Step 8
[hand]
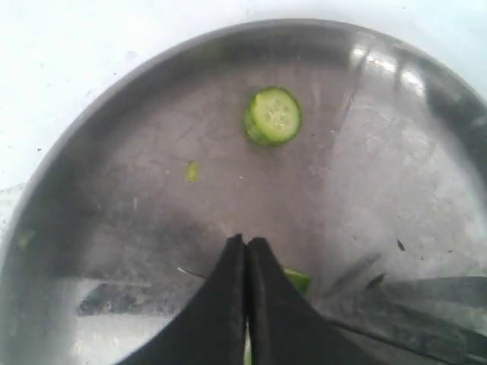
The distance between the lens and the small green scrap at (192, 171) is 0.169 meters.
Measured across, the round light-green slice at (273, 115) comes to 0.027 meters.
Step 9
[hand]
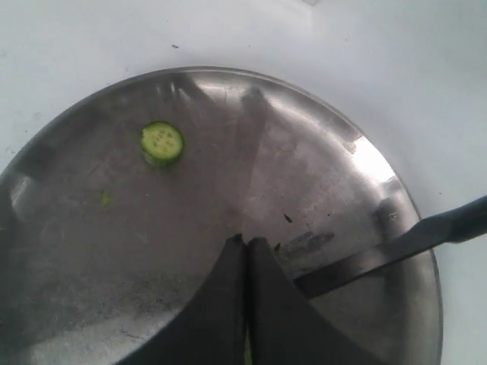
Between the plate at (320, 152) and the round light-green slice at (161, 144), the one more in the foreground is the round light-green slice.
